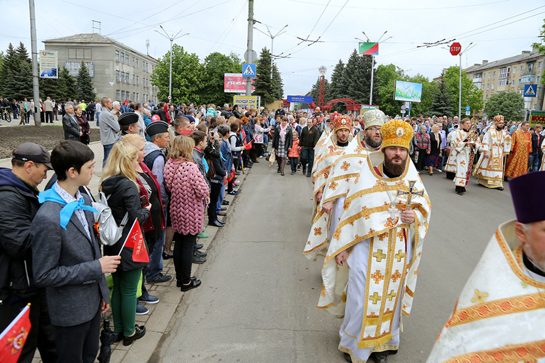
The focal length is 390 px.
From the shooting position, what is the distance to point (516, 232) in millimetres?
1725

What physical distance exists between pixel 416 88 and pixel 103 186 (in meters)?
50.2

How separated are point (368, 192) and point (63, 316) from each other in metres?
2.57

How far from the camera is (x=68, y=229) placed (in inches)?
94.9

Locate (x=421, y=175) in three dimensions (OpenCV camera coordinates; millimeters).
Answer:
(5785, -223, 15008)

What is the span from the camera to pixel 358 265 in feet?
11.4

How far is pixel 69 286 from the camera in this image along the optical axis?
248 cm

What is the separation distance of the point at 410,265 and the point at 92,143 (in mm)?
18552

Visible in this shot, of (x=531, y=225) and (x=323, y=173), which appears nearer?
(x=531, y=225)

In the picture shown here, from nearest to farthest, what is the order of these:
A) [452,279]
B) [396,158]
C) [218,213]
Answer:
[396,158] → [452,279] → [218,213]

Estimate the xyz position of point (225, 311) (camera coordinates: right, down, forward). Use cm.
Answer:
(-54, 148, 443)

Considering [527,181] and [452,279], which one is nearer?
[527,181]

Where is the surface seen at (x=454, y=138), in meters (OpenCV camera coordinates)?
(5.62, -1.34, 11.95)

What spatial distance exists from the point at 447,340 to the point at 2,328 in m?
2.69

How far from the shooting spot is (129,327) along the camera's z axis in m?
3.71

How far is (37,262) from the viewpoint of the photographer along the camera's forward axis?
7.61 ft

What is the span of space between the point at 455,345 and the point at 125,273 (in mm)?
2855

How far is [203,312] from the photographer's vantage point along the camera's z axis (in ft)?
14.5

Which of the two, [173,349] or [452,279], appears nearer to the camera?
[173,349]

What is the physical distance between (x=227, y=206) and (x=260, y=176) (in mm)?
4236

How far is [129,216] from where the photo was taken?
11.3 feet

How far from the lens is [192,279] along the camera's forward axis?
16.5 feet

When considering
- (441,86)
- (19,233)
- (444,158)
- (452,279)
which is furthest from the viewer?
(441,86)
